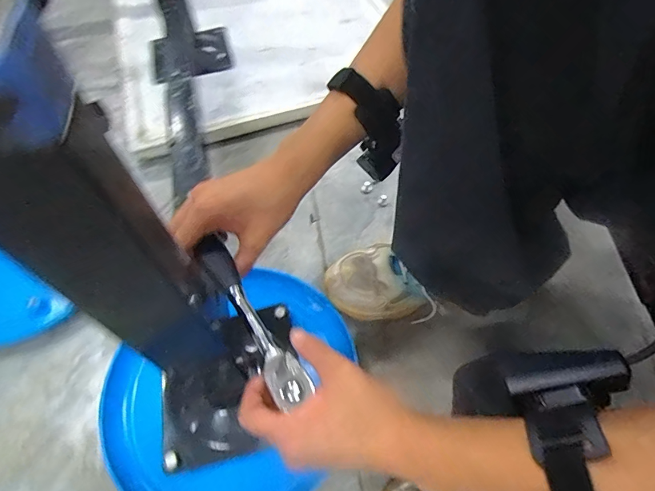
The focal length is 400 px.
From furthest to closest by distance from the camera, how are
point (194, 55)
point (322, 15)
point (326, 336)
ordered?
point (322, 15)
point (194, 55)
point (326, 336)

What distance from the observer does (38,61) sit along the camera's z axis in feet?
2.975

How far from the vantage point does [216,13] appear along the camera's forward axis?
0.907 m

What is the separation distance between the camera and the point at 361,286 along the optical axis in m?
0.490

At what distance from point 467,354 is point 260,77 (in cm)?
62.3

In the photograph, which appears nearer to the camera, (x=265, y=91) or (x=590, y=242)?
(x=590, y=242)

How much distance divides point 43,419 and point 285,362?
1.219 ft

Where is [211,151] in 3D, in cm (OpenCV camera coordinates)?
(-20.0, -16.2, 69.3)

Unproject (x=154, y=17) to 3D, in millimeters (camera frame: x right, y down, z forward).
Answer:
(-401, -527, 929)

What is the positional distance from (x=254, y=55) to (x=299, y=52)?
0.094 meters

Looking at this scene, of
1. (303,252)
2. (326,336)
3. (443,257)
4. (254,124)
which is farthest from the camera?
(254,124)

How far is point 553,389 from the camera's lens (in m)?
0.246

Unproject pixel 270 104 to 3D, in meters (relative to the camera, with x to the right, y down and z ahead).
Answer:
(-0.106, -0.262, 0.743)

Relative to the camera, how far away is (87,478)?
0.446 m

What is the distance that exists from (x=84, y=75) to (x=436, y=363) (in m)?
0.889

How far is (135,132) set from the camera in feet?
2.289

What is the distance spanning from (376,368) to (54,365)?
0.406m

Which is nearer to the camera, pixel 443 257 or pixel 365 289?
pixel 443 257

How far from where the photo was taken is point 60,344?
1.714 ft

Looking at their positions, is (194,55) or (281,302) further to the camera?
(194,55)

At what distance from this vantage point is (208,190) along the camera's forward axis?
34.1cm

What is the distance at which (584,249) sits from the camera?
539 millimetres

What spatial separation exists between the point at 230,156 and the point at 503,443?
2.010 feet
